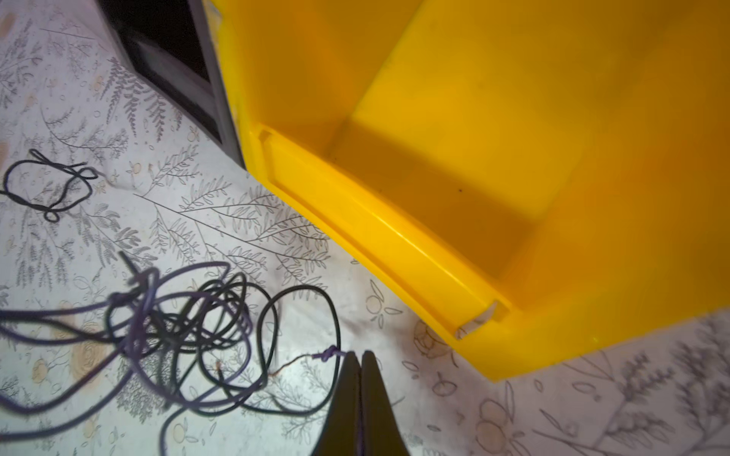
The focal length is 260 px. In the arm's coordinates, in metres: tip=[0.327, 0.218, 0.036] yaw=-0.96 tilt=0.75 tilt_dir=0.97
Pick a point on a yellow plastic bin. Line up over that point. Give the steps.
Yellow plastic bin: pixel (500, 144)
Going straight down, the gripper lands at: (377, 354)
Gap right in the image ~ 0.057 m
Gap up in the image ~ 0.085 m
Image right, in the arm's axes = (cos(yaw), sin(yaw)) = (cos(-0.96), sin(-0.96)) = (0.574, -0.819)
Image up, in the arm's axes = (-sin(yaw), cos(yaw)) = (0.819, 0.574)
Move = gap right * image right + gap up * image up = 0.057 * (0.574, -0.819) + 0.085 * (0.819, 0.574) = (0.102, 0.002) m
Target = tip + move = (0.327, 0.218) + (0.102, 0.002) = (0.429, 0.220) m
Length of the move = sqrt(0.102**2 + 0.002**2) = 0.102 m
Already lined up (within 0.02 m)? 0.102 >= 0.02, so no
